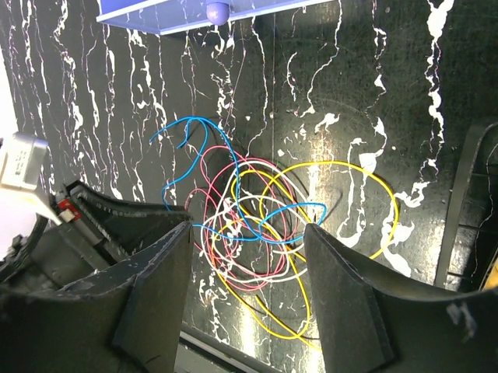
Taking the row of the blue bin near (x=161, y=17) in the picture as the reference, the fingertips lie below it.
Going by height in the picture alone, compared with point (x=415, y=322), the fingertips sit higher.
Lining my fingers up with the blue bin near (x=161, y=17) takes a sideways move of 80 mm left.
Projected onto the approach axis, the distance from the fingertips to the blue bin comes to 217 mm.
